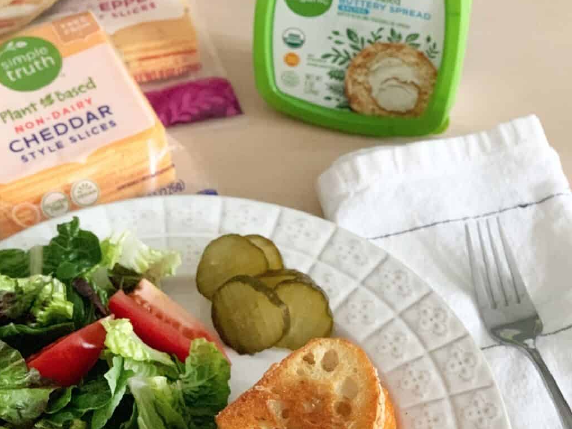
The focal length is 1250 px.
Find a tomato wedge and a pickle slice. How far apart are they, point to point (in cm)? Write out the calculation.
Tomato wedge: at (161, 320), depth ≈ 56.2 cm
Pickle slice: at (249, 315), depth ≈ 55.2 cm
Gap in the image plane ≈ 3.9 cm
Depth gap = 56.2 - 55.2 = 1.0 cm
Straight-line distance = √(gap in the image plane² + depth gap²) = √(3.9² + 1.0²) = 4.0 cm
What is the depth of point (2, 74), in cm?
65.0
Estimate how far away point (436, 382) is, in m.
0.540
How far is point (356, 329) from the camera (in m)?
0.567
